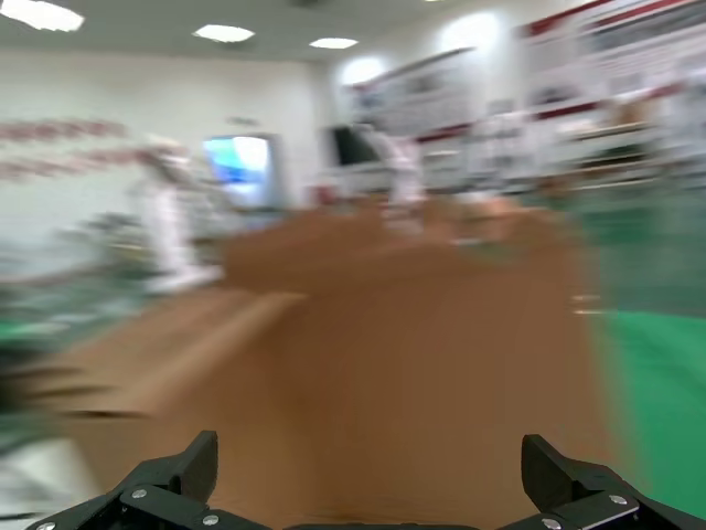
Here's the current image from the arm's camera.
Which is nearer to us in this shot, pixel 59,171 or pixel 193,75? pixel 59,171
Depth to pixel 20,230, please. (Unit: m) 5.46
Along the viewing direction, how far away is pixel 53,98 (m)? 5.66
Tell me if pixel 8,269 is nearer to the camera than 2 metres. nope
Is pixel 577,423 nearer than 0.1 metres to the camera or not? nope
